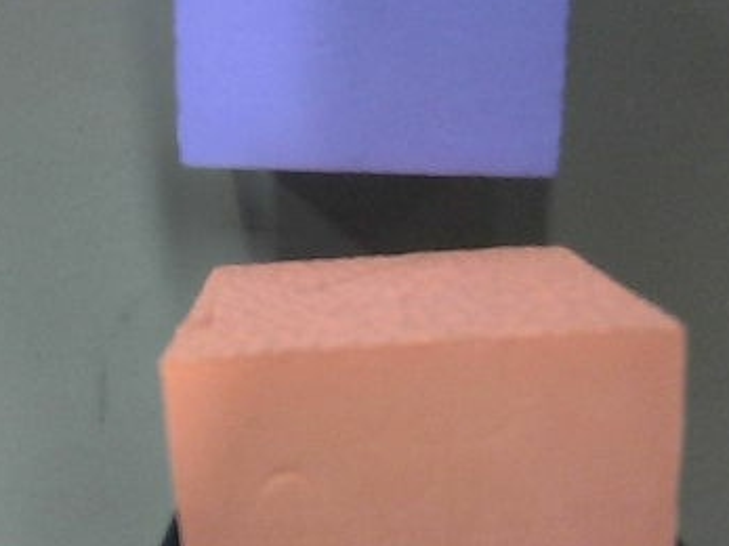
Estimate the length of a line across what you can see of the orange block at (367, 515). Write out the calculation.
Real span: about 5.8 cm
Opposite edges: (181, 515), (675, 515)
Span in the image = 675 - 181 = 494 px
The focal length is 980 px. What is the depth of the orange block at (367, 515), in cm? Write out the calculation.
Depth = focal length * real span / span in the image = 980 * 5.8 / 494 = 11.5 cm
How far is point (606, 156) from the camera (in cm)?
21.5
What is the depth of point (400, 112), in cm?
15.1
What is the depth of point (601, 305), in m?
0.12
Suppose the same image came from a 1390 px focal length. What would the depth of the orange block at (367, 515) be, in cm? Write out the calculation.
Depth = focal length * real span / span in the image = 1390 * 5.8 / 494 = 16.3 cm
